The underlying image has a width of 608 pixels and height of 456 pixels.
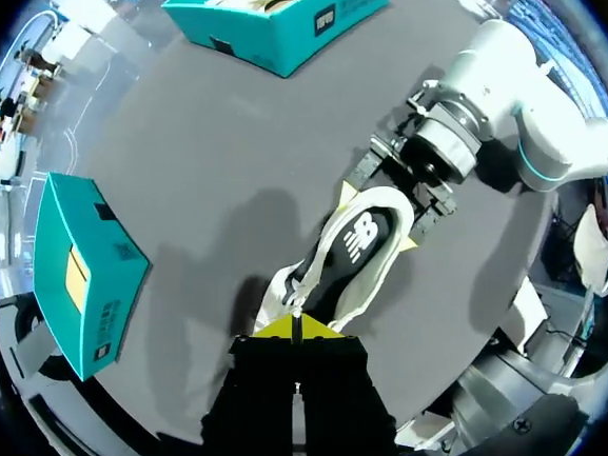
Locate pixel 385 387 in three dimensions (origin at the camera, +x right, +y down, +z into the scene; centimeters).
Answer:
(14.6, 28.6, 30.7)

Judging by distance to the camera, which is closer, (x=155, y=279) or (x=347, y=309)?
(x=347, y=309)

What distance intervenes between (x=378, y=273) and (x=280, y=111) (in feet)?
0.899

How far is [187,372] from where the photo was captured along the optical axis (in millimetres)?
332

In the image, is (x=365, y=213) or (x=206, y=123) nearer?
(x=365, y=213)

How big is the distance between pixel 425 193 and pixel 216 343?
0.421 meters

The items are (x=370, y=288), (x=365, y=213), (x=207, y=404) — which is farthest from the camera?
(x=207, y=404)

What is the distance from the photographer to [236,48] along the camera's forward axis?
0.283 m

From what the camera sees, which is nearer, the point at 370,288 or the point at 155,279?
the point at 370,288

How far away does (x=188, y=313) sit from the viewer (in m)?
0.329

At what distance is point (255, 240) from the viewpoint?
32.0cm

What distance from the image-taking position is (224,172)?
322 mm

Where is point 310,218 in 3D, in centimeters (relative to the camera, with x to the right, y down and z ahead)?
(0.9, -1.3, 31.4)

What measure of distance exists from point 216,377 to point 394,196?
420 mm

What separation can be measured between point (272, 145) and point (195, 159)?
0.131 metres

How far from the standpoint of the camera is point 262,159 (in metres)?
0.318

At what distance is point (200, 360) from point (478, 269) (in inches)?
20.79

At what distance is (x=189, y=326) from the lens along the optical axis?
32.9cm

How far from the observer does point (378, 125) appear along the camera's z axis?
1.004 ft

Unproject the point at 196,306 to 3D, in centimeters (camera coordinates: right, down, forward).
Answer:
(-18.1, 13.1, 32.7)

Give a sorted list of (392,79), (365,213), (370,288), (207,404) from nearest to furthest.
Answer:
(370,288) < (365,213) < (392,79) < (207,404)

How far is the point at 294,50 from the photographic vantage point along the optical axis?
0.260 metres

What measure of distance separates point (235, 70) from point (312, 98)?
0.530 ft
